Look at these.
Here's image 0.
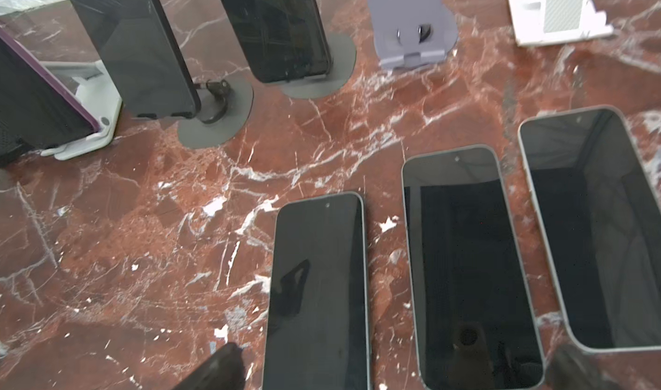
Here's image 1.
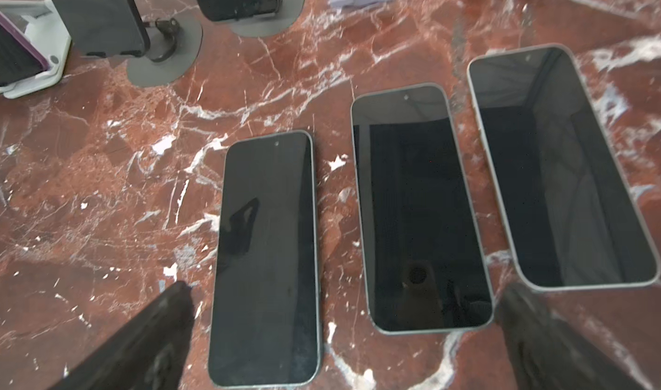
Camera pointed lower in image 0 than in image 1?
no
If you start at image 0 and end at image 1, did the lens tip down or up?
down
